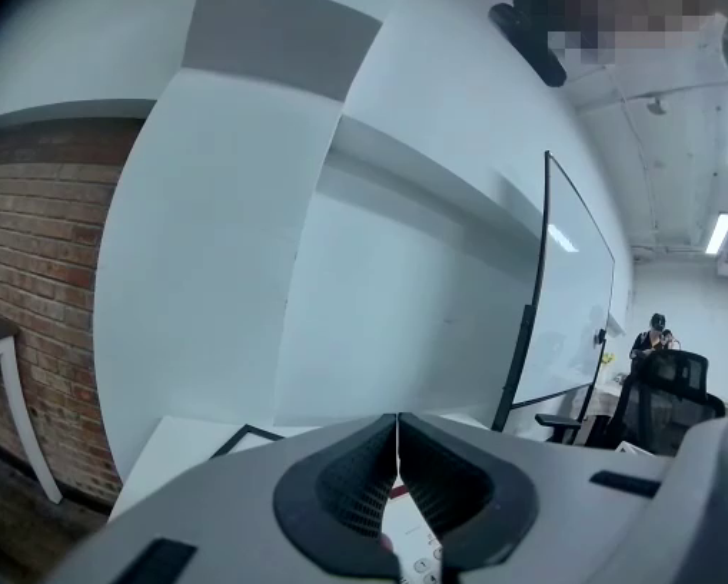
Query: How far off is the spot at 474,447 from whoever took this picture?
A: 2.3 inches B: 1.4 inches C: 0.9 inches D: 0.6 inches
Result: A
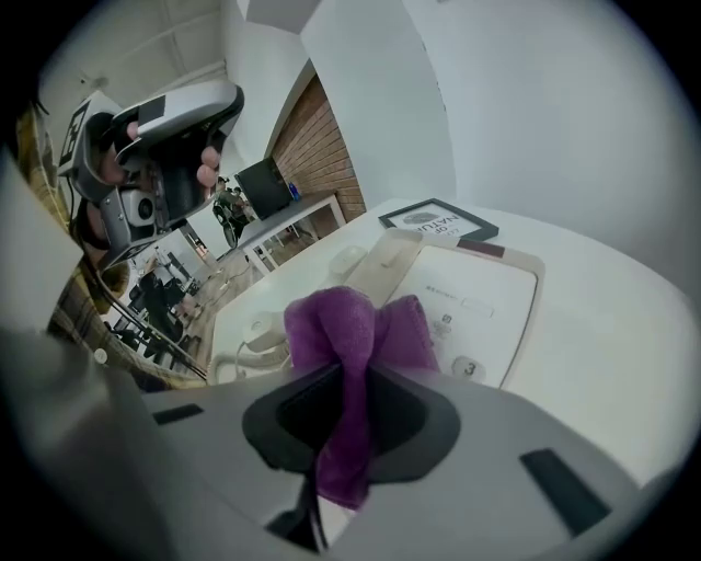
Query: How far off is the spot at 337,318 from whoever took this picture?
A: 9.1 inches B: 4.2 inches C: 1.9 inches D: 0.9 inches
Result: B
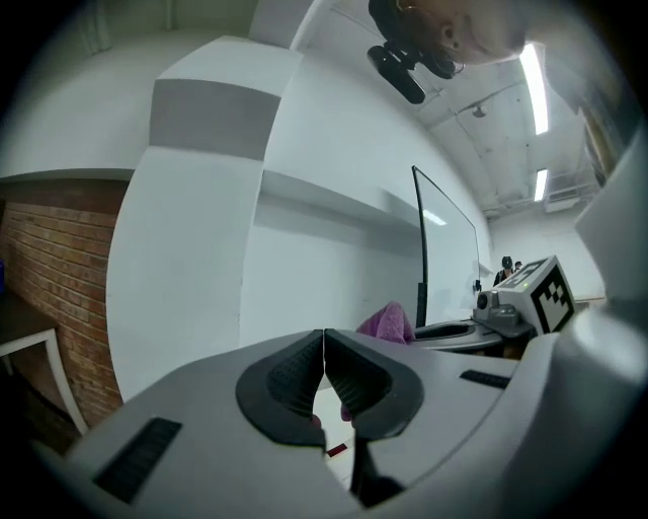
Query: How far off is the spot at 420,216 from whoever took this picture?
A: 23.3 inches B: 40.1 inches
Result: A
